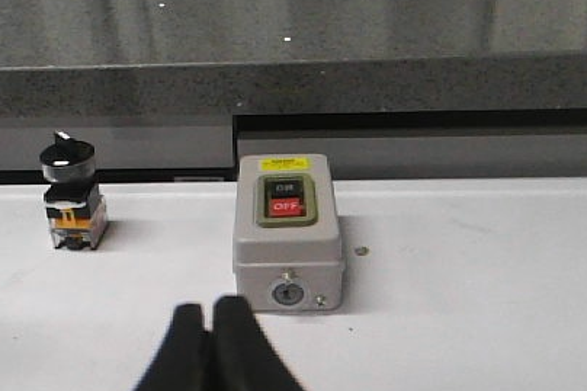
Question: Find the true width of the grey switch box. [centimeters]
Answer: about 5.6cm

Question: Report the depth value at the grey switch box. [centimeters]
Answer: about 38.0cm

